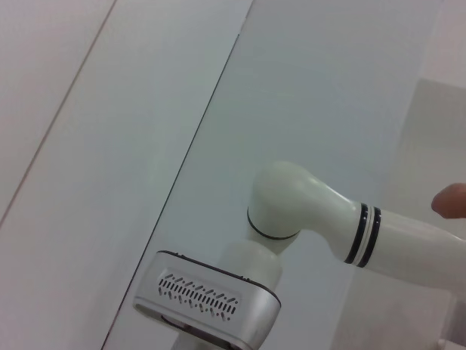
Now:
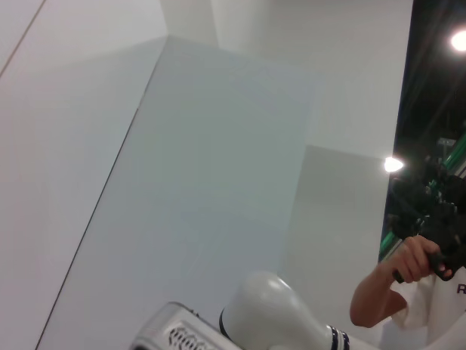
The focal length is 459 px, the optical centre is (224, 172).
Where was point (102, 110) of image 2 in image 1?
[205, 36]
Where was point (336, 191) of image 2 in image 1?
[439, 129]
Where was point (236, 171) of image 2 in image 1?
[338, 105]
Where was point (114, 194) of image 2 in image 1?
[212, 123]
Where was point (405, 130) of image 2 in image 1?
out of view
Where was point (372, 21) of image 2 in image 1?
out of view
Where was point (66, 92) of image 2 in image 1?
[174, 17]
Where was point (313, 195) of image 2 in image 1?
[412, 132]
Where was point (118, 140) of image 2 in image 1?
[218, 67]
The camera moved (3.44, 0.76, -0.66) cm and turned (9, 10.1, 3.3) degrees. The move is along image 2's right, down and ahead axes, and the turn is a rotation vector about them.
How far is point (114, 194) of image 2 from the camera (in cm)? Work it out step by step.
Match in image 1: (212, 123)
Lens distortion: small
Corrected for the turn = (212, 123) rotated by (-9, -10.1, -3.3) degrees = (129, 198)
Shift in x = 129 − 114 = 15 px
Pixels from centre = 129 − 224 = -95 px
Depth = (focal length × move right − pixels from centre × move ahead) / shift = (459 × 3.44 − (-95) × (-0.66)) / 15 = (1578.96 − 62.7) / 15 = 1516.26 / 15 = 101.1 cm
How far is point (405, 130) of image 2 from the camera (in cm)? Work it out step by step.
Match in image 1: out of view, so can't triangulate
Depth ≈ 494.5 cm
